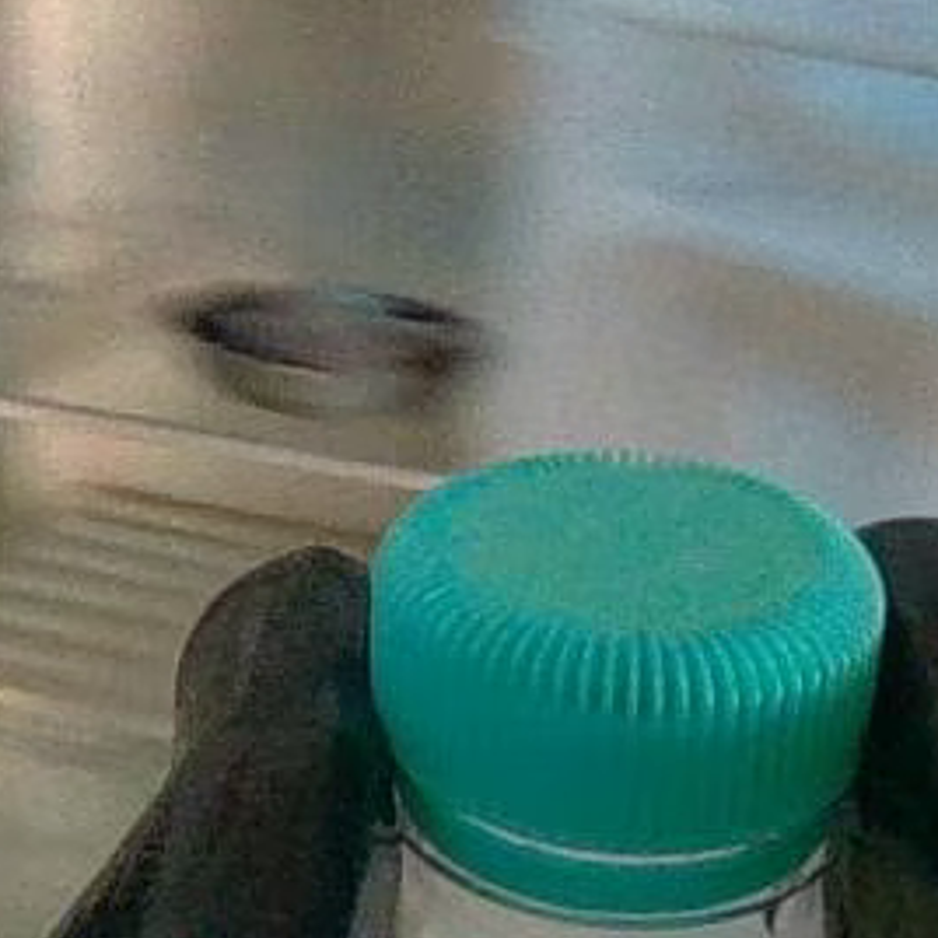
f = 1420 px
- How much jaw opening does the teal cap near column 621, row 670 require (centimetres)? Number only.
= 2.7
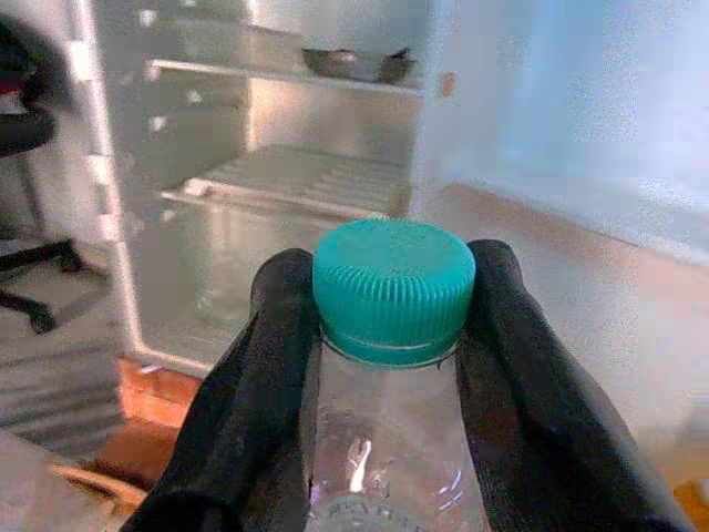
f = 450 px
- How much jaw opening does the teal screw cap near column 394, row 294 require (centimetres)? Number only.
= 2.7
